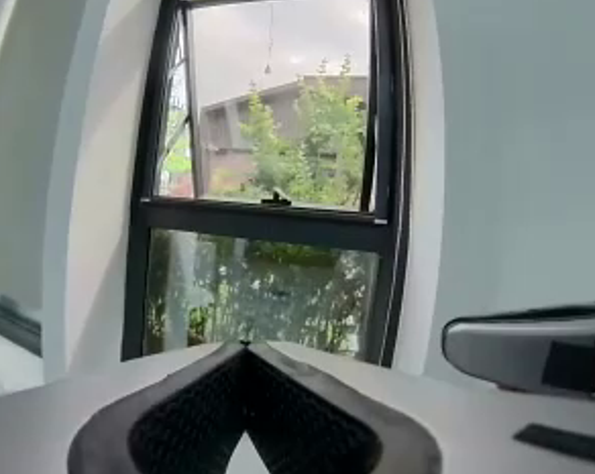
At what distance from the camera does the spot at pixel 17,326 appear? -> 1078 mm.
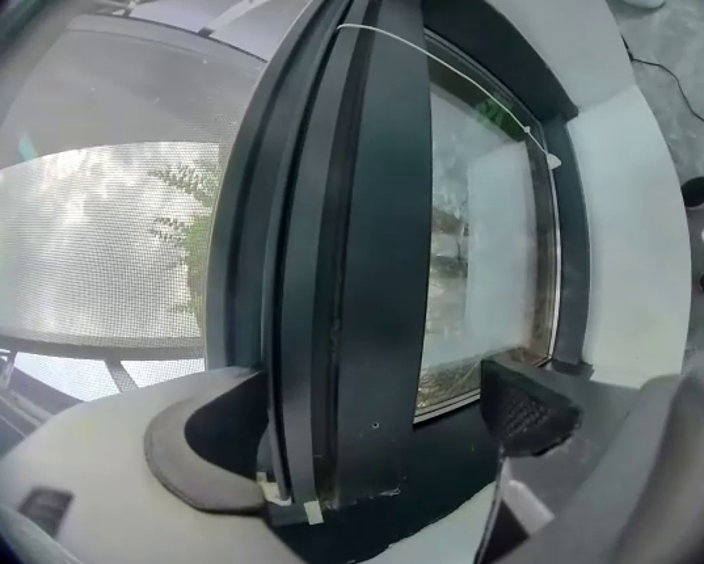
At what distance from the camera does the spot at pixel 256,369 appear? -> 77 mm.
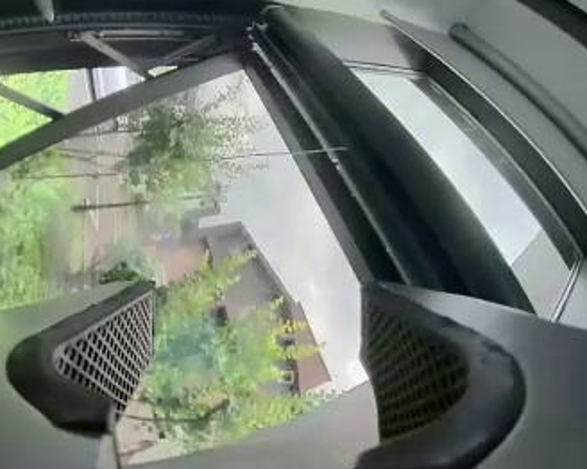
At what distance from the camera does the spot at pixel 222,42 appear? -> 394 mm.
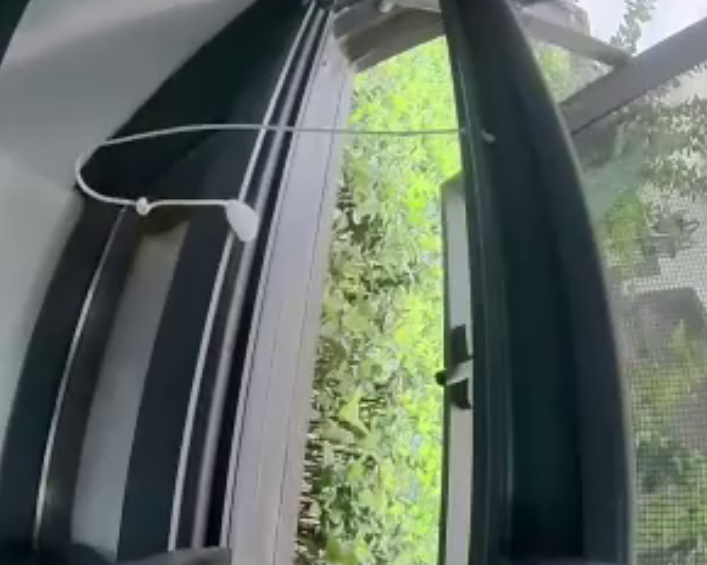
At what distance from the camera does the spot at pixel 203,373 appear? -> 141 mm.
